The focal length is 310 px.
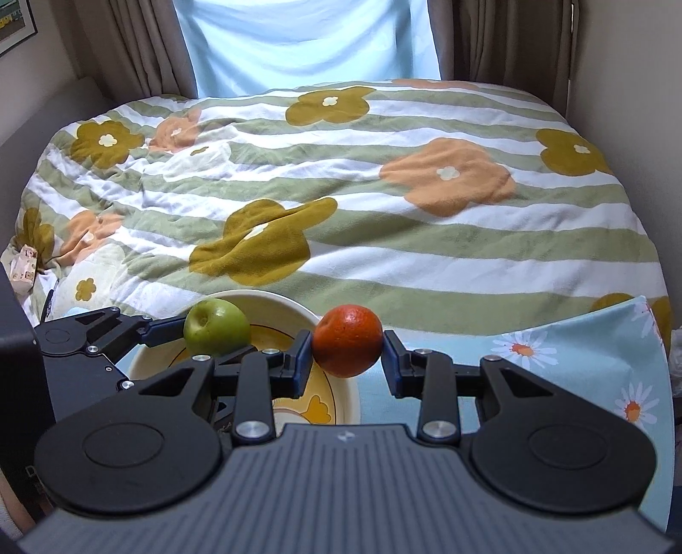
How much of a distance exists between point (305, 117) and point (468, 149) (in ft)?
1.56

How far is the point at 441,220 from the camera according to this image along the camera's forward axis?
22.03 inches

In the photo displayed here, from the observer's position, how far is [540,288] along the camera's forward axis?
431 millimetres

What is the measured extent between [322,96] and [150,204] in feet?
2.04

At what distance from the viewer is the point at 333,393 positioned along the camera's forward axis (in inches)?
8.49

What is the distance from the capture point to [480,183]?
600mm

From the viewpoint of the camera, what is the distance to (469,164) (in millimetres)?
638

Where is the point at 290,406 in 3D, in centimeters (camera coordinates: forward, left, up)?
(21.8, 4.0, -10.8)

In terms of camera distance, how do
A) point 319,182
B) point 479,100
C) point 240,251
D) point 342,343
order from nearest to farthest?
point 342,343 → point 240,251 → point 319,182 → point 479,100

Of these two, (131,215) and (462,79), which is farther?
(462,79)

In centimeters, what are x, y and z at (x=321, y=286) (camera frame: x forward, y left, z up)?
(50.8, 3.6, -3.9)

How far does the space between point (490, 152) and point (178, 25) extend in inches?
54.93

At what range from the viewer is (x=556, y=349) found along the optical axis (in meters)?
0.23

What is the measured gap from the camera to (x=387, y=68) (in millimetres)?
1192

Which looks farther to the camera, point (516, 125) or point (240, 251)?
point (516, 125)

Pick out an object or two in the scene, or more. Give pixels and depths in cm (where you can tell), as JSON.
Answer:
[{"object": "green-striped flowered duvet", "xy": [341, 191], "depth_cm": 64.8}, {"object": "apple", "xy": [216, 326], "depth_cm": 20.1}, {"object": "light blue daisy cloth", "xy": [554, 375]}, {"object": "blue sheet", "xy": [307, 43], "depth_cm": 112.7}]

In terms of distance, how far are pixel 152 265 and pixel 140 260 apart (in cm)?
5.6

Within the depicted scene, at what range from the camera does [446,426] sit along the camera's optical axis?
0.06 m
